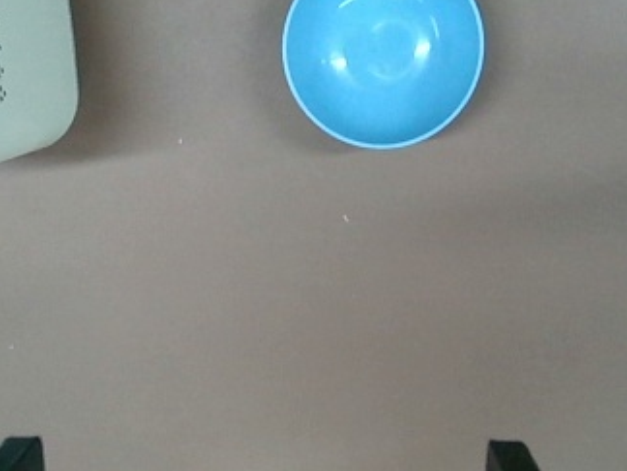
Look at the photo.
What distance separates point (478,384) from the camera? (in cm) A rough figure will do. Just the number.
61
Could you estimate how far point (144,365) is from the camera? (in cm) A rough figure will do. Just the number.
62
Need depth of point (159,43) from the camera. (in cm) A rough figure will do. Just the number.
56
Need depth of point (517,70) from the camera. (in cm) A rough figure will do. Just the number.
55
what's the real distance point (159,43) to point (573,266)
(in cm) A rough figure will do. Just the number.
36
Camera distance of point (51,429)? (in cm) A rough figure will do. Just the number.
64
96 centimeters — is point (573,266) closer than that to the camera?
yes
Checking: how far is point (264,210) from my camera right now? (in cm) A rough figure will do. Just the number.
59
